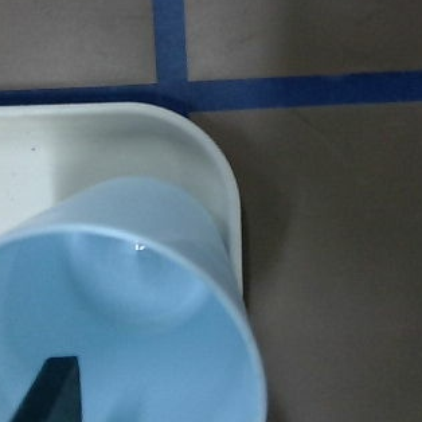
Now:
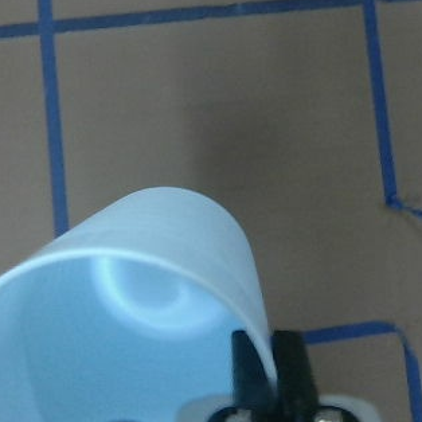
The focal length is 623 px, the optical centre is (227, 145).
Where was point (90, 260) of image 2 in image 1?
moved
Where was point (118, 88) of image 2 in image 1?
out of view
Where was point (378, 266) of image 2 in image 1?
out of view
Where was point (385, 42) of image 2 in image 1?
out of view
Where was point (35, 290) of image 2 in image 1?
moved
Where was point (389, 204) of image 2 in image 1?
out of view
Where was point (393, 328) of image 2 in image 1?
out of view
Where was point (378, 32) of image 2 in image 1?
out of view
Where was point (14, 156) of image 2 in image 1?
out of view
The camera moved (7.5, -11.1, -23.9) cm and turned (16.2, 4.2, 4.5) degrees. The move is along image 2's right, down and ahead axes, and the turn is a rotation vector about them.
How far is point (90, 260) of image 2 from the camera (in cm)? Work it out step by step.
Same point in image 1: it moved, so can't triangulate
Estimated depth ≈ 20.5 cm
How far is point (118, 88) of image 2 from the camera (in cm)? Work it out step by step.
Same point in image 1: out of view, so can't triangulate
Estimated depth ≈ 45.3 cm
